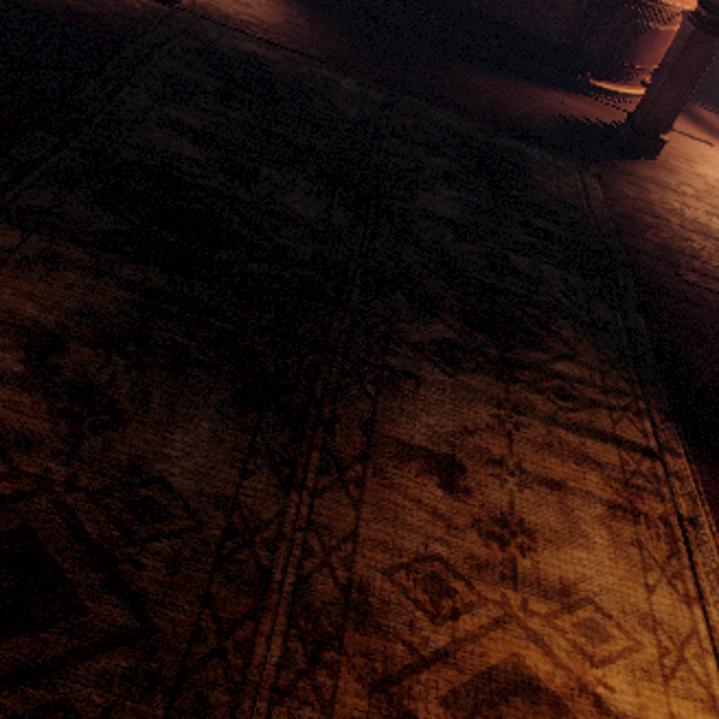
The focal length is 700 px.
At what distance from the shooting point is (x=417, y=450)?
2706 mm

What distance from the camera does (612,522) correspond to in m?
2.72

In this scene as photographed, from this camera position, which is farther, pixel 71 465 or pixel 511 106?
pixel 511 106

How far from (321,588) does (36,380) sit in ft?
3.94

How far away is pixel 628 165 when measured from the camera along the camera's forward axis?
6.33 m

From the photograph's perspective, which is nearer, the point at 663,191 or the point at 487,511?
the point at 487,511

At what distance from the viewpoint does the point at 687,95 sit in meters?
6.40

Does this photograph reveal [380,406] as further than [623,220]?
No

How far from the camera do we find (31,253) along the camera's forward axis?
115 inches

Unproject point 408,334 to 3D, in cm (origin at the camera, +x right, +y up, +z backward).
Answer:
(23, 10, -329)

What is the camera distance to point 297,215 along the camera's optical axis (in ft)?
12.5

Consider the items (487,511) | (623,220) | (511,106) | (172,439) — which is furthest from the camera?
(511,106)

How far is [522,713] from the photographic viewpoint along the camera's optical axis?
1975 millimetres

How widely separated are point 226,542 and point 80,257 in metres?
1.49

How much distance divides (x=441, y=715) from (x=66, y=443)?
143 cm

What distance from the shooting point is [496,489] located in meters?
2.67

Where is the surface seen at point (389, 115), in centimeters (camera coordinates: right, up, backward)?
(22, 171, -529)

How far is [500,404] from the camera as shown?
3090 millimetres

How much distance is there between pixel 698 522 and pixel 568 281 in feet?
5.70

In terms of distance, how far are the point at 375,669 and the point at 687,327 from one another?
3.26 metres

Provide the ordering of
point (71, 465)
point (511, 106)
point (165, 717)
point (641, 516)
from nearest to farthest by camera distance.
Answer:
point (165, 717), point (71, 465), point (641, 516), point (511, 106)

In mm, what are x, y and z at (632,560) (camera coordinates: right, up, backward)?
(1054, -781, -2597)

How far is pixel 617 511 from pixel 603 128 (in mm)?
5172
